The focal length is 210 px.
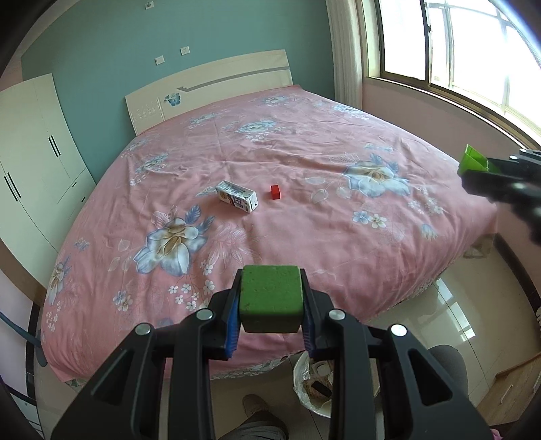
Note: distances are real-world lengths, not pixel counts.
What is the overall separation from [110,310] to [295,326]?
0.503 meters

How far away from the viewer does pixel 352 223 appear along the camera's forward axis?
1.441 feet

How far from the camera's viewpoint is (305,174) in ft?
2.038

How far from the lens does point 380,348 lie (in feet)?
0.205

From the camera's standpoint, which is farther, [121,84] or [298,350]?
[121,84]

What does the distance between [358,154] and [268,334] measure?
2.067 feet

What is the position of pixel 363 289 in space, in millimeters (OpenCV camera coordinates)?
(181, 129, 368)

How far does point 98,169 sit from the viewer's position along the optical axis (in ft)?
6.043

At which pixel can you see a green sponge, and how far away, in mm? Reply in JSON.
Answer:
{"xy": [271, 298], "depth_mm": 91}

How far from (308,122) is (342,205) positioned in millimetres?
689

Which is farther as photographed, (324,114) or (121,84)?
(121,84)

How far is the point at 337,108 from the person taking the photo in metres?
1.119

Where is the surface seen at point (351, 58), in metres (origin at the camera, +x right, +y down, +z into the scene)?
(0.770, -1.631, 1.439)

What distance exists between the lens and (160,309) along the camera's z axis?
35.2 cm

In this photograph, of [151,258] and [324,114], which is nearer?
[151,258]

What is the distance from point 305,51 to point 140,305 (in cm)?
258.4

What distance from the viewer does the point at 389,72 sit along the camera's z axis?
1395mm

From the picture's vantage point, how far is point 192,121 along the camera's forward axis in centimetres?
146.5
